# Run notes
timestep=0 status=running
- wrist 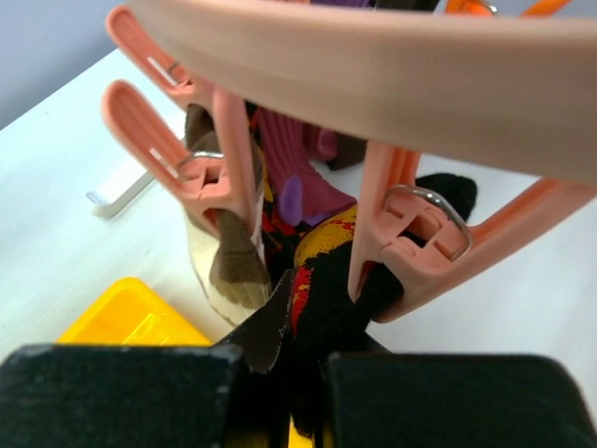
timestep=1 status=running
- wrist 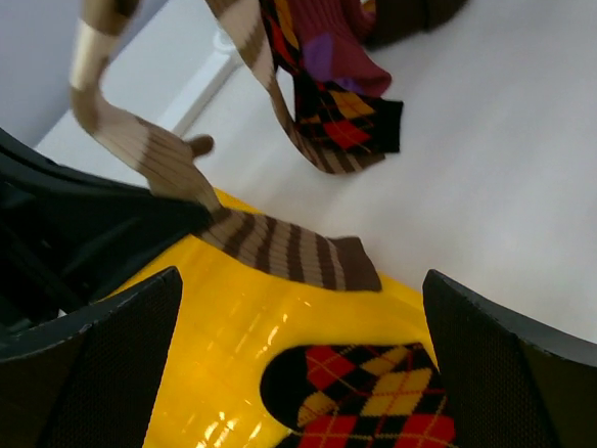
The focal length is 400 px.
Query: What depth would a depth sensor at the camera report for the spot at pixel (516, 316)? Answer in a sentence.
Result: I'd say 98mm.
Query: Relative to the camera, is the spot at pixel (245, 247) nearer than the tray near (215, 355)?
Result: yes
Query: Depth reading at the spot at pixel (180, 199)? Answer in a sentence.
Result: That's 221mm.
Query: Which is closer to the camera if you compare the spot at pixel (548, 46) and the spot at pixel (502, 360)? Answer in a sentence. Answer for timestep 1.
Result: The spot at pixel (502, 360) sits closer.
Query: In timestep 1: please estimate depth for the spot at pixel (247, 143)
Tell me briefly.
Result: About 484mm from the camera.
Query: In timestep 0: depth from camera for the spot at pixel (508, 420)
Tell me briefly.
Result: Around 30mm.
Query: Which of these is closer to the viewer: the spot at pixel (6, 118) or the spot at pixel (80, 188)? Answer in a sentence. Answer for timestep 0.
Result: That's the spot at pixel (80, 188).
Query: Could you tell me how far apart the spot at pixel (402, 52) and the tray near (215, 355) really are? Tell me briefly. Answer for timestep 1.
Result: Best guess: 393mm.
